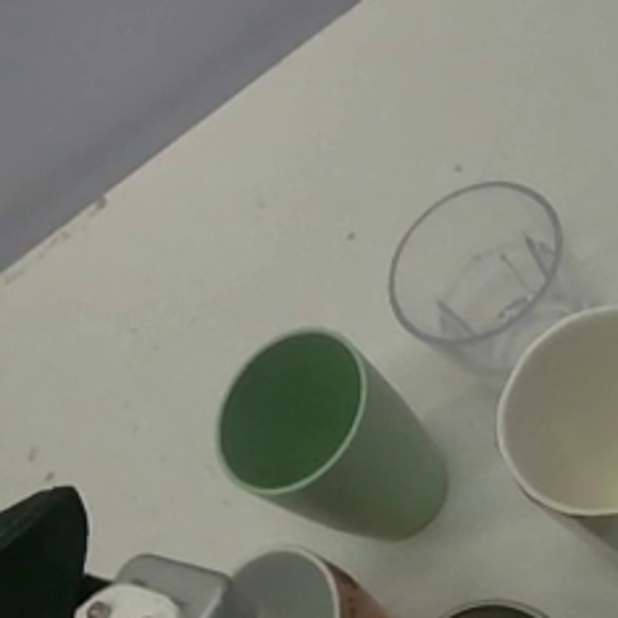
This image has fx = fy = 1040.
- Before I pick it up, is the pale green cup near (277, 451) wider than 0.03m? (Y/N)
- Y
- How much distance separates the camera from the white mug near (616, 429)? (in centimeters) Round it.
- Roughly 41cm.
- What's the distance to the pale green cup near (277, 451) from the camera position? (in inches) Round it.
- Looks like 19in.
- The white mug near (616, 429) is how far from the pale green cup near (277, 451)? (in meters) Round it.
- About 0.16m.
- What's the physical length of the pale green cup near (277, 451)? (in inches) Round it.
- I make the pale green cup near (277, 451) about 4in.
